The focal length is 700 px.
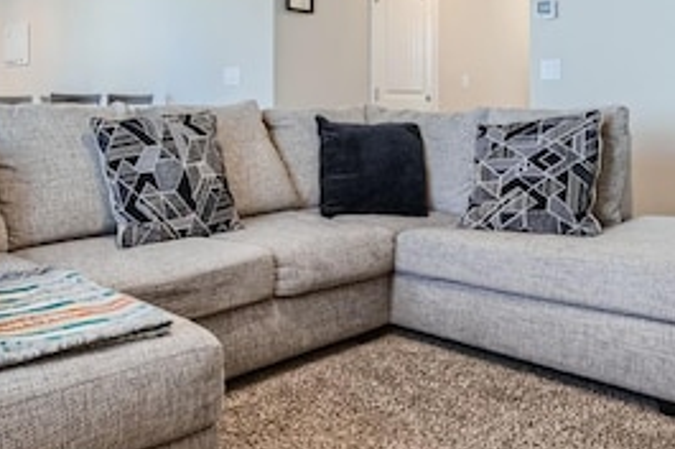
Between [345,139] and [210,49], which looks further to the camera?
[210,49]

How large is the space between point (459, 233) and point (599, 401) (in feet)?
2.29

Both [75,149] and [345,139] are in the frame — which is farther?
[345,139]

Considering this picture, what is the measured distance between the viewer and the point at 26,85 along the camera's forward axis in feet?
23.9

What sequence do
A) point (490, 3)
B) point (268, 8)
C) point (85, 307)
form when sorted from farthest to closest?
point (490, 3) > point (268, 8) > point (85, 307)

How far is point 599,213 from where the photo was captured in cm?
275

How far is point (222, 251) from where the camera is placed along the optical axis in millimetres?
2254

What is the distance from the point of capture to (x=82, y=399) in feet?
4.07

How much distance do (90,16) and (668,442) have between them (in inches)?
230

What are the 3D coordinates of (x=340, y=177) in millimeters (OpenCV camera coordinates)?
(4, -218, 2980)

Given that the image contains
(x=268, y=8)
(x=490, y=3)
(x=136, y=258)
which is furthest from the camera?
(x=490, y=3)

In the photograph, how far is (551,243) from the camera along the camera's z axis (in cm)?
243

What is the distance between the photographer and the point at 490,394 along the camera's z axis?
2327 mm

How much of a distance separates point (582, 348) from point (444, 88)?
13.9 feet

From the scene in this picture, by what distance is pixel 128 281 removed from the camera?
1965 mm

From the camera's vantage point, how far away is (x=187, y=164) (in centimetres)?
250

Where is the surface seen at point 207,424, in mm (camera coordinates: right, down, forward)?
(-262, 382, 1447)

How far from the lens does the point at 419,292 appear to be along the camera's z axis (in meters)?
2.69

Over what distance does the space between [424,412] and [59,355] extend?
120cm

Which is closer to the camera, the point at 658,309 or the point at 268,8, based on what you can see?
the point at 658,309

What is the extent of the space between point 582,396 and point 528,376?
19cm

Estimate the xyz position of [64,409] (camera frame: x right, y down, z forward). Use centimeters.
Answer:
(-46, 30, 122)

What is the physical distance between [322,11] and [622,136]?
2.82m
